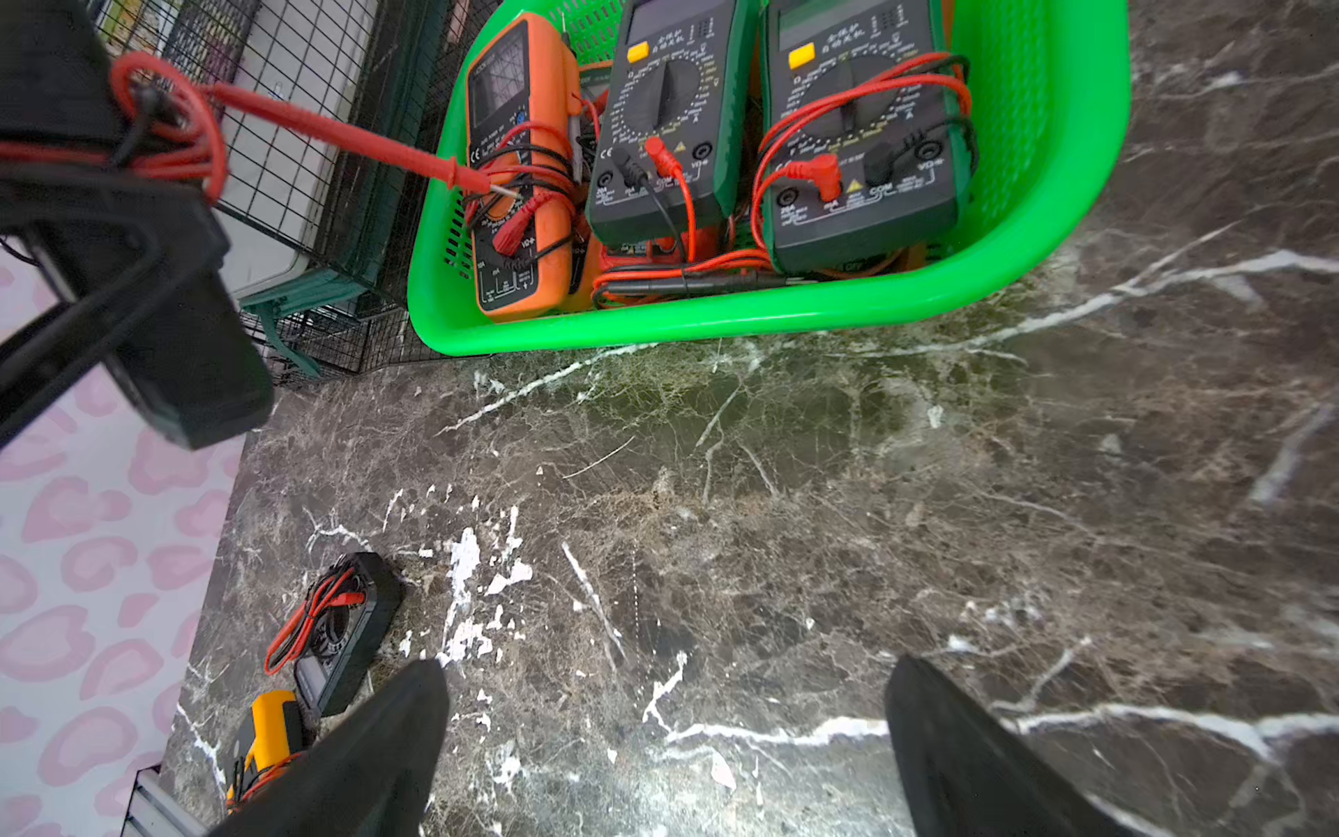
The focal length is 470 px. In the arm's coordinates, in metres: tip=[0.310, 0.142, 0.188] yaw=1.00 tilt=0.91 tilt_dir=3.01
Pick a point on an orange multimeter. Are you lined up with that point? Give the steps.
Orange multimeter: at (523, 88)
Where the gripper would land, going straight down: (832, 631)
Offset right in the image ~ -0.130 m
Offset up in the image ~ 0.293 m
Image right, in the arm's axes = (cos(yaw), sin(yaw)) = (cos(1.00), sin(1.00)) = (0.540, 0.841)
Image up, in the arm's axes = (-sin(yaw), cos(yaw)) = (-0.841, 0.540)
Move = offset right * image right + offset up * image up = -0.130 * (0.540, 0.841) + 0.293 * (-0.841, 0.540) = (-0.317, 0.049) m
Target = tip + move = (0.310, 0.142) + (-0.317, 0.049) = (-0.007, 0.191) m
Length of the move = sqrt((-0.317)**2 + 0.049**2) = 0.321 m
Lined up (within 0.02 m)? 0.321 >= 0.02, so no
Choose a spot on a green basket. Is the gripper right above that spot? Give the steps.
Green basket: at (1048, 50)
Where the gripper would land, going straight down: (832, 631)
Offset right in the image ~ 0.114 m
Offset up in the image ~ 0.192 m
Image right, in the arm's axes = (cos(yaw), sin(yaw)) = (cos(1.00), sin(1.00)) = (0.540, 0.841)
Image up, in the arm's axes = (-sin(yaw), cos(yaw)) = (-0.841, 0.540)
Move = offset right * image right + offset up * image up = 0.114 * (0.540, 0.841) + 0.192 * (-0.841, 0.540) = (-0.100, 0.200) m
Target = tip + move = (0.310, 0.142) + (-0.100, 0.200) = (0.210, 0.342) m
Length of the move = sqrt((-0.100)**2 + 0.200**2) = 0.224 m
Lined up (within 0.02 m)? 0.224 >= 0.02, so no
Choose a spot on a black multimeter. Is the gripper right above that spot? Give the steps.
Black multimeter: at (685, 42)
Where the gripper would land, going straight down: (832, 631)
Offset right in the image ~ -0.026 m
Offset up in the image ~ 0.281 m
Image right, in the arm's axes = (cos(yaw), sin(yaw)) = (cos(1.00), sin(1.00)) = (0.540, 0.841)
Image up, in the arm's axes = (-sin(yaw), cos(yaw)) = (-0.841, 0.540)
Move = offset right * image right + offset up * image up = -0.026 * (0.540, 0.841) + 0.281 * (-0.841, 0.540) = (-0.250, 0.130) m
Target = tip + move = (0.310, 0.142) + (-0.250, 0.130) = (0.060, 0.272) m
Length of the move = sqrt((-0.250)**2 + 0.130**2) = 0.282 m
Lined up (within 0.02 m)? 0.282 >= 0.02, so no
